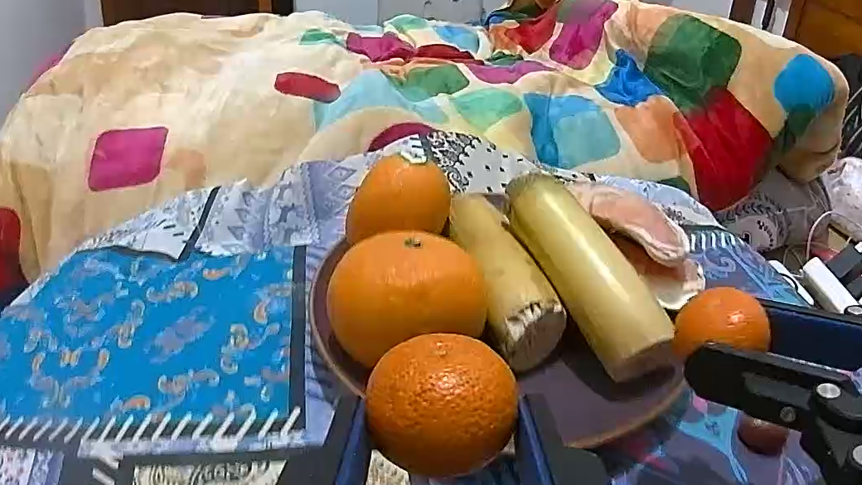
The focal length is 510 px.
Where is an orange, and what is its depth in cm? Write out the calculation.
Position in the image: (441, 398)
Edges: (366, 405), (516, 405)
Size in the image = 516 − 366 = 150 px
Physical size ≈ 3.5 cm
Distance from the camera = focal length × physical size ÷ size in the image = 510 × 3.5 ÷ 150 = 11.9 cm
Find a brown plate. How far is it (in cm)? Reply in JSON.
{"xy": [593, 409], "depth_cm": 20.3}
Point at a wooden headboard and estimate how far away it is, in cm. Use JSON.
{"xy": [823, 12], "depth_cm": 100.2}
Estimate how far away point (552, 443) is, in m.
0.096
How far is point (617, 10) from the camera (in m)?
0.751
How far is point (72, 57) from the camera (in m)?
0.526
